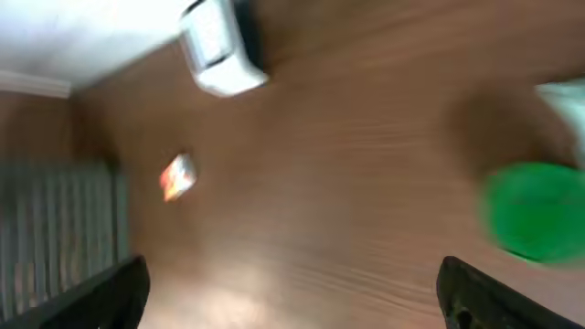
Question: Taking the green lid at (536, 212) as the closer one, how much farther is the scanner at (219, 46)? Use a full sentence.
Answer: The range offset of the scanner at (219, 46) beyond the green lid at (536, 212) is 216 mm.

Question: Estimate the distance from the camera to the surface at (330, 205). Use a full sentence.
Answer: By my estimate, the surface at (330, 205) is 381 mm from the camera.

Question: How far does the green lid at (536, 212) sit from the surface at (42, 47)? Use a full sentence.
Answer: Taking depth into account, the surface at (42, 47) and the green lid at (536, 212) are 883 mm apart.

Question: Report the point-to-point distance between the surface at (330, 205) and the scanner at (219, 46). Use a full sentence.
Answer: The direct distance between the surface at (330, 205) and the scanner at (219, 46) works out to 263 mm.

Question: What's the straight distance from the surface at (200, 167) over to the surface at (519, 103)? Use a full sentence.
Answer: Going straight from the surface at (200, 167) to the surface at (519, 103) covers 472 mm.

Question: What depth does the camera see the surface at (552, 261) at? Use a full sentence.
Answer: The camera sees the surface at (552, 261) at a depth of 187 mm.

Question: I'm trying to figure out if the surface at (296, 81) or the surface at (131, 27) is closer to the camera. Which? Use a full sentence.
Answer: In this photo, of the surface at (296, 81) and the surface at (131, 27), the one closer to the camera is the surface at (296, 81).

